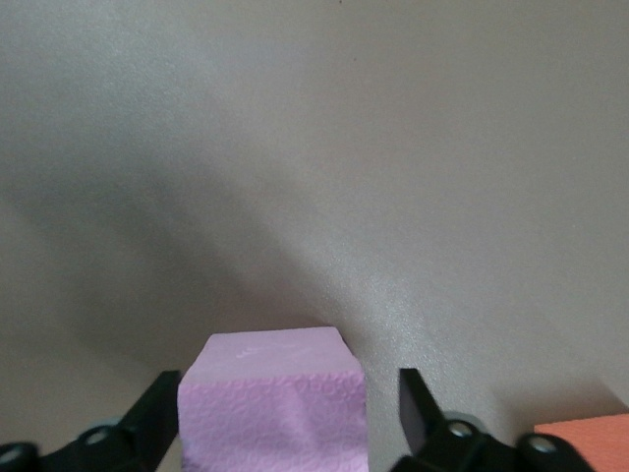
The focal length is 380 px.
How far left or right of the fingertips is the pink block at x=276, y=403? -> left 0.2 cm
